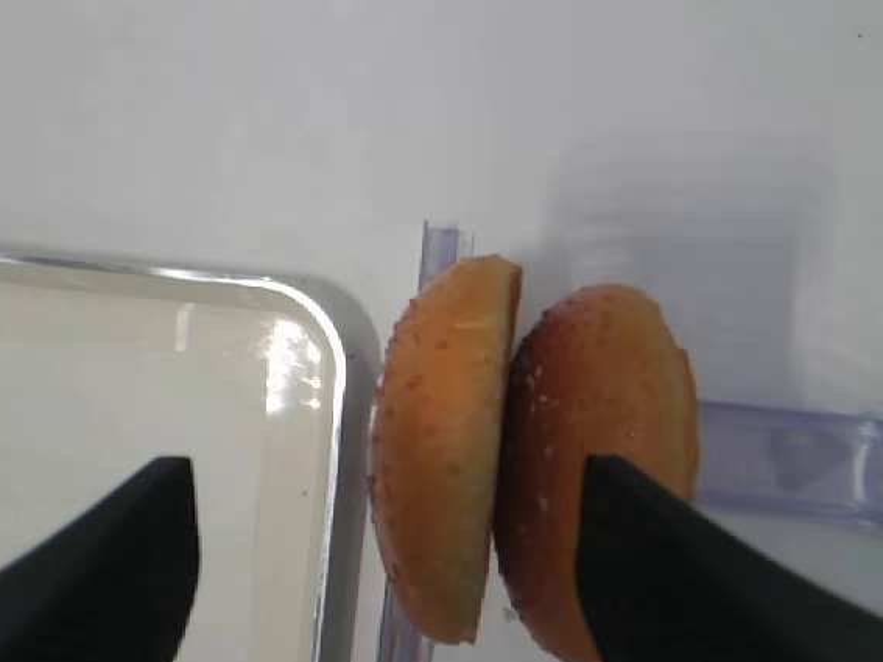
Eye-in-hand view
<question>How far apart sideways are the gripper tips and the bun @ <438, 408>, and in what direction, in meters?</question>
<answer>Should be 0.010 meters right.</answer>
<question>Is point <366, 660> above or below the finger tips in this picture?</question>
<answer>In the picture, point <366, 660> is below the finger tips.</answer>
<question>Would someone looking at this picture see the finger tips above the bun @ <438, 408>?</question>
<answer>No.</answer>
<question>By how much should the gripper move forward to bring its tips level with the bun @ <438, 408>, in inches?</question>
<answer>About 1.2 inches along the axis.</answer>
